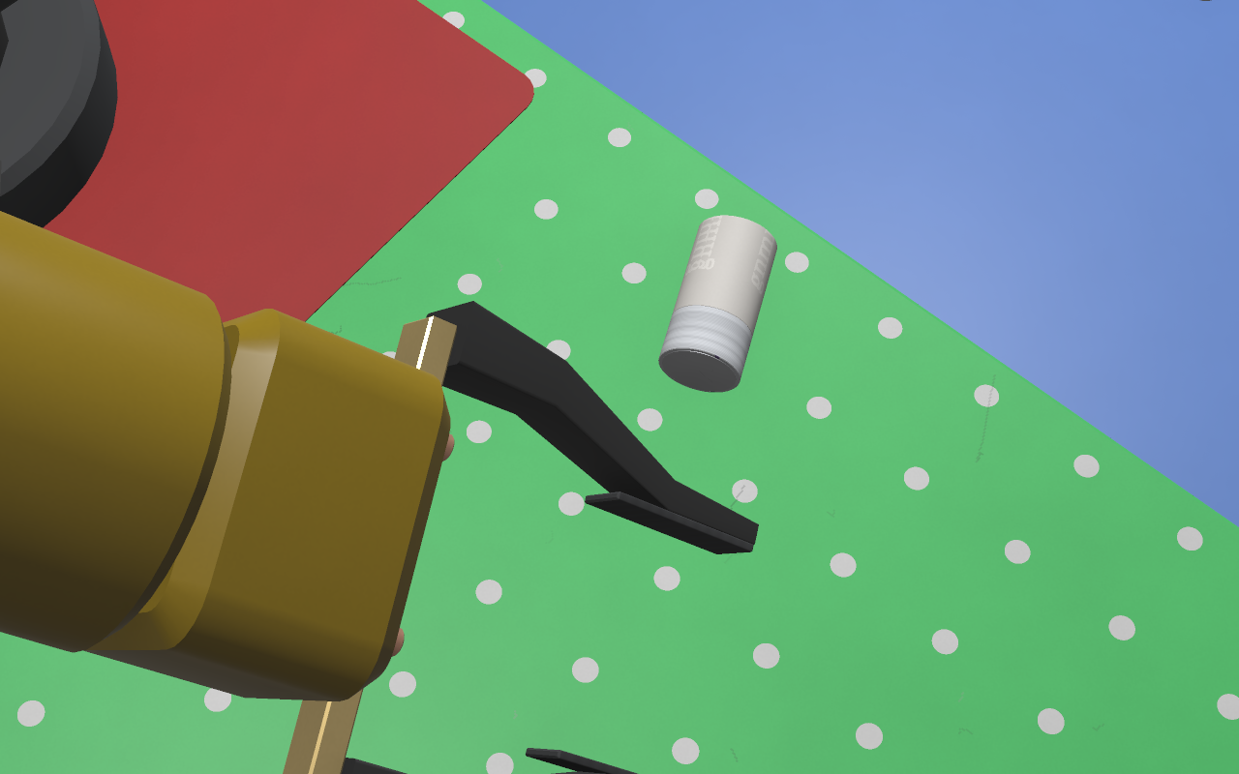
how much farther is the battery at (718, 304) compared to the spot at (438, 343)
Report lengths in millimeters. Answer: 246
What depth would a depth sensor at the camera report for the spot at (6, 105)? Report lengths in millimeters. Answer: 616
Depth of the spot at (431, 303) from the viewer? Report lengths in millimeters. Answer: 627
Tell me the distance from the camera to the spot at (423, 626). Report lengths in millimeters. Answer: 576
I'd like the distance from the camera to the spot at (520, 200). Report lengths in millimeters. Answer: 645
